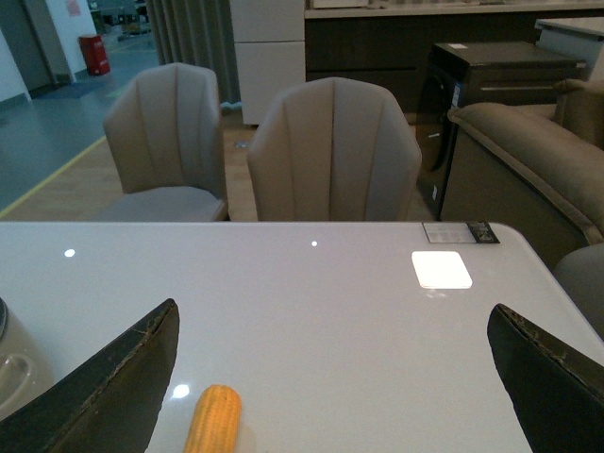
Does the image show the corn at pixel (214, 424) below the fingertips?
yes
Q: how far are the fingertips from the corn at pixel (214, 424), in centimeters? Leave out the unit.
34.4
